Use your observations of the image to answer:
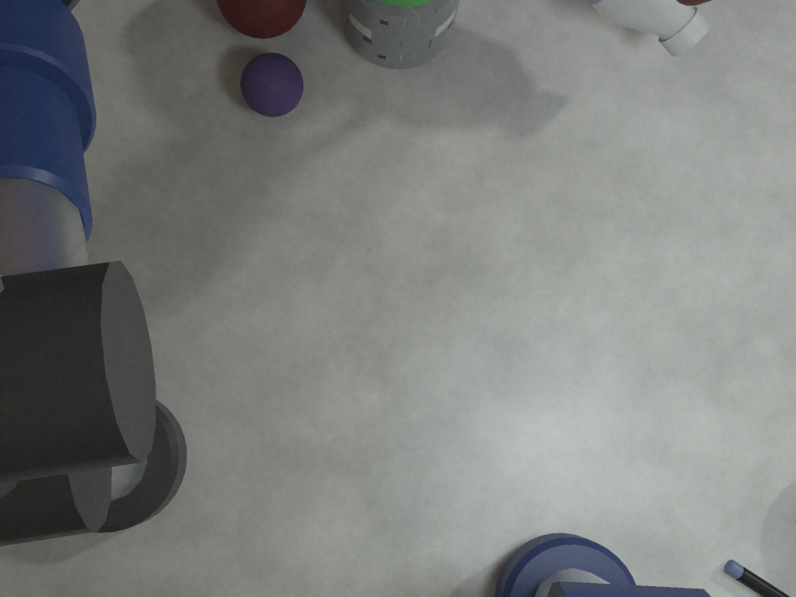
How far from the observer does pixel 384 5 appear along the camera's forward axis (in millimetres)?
545

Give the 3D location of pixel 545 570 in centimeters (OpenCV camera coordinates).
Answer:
(9.1, 16.8, 54.7)

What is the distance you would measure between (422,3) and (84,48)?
0.718 feet

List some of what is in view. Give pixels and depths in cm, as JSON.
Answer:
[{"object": "ball", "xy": [271, 85], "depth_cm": 58.3}]

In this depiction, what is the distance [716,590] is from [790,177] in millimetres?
292

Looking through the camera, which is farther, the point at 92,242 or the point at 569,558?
the point at 92,242

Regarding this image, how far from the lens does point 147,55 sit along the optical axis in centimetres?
62.5

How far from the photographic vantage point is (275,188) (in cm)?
61.4

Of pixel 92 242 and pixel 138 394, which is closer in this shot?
pixel 138 394

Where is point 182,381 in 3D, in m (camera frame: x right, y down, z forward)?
(-0.144, 0.055, 0.590)

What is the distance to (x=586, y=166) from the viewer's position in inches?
24.69

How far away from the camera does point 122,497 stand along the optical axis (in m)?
0.543

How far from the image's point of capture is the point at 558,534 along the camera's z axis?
574 mm

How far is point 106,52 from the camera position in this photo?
624 mm

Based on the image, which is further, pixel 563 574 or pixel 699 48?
pixel 699 48

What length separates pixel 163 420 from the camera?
1.813 feet

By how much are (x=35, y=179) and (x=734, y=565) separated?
48.7cm

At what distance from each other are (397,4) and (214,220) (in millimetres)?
191
